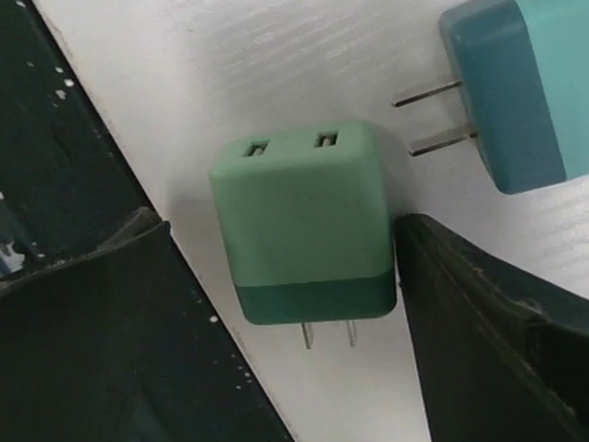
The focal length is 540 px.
is the teal plug at column 299, row 196 thinner than 0.02 m across
(1) No (2) Yes
=> (1)
Distance of the teal plug at column 299, row 196 from the lens?
(1) 0.186 m (2) 0.123 m (3) 0.279 m (4) 0.082 m
=> (2)
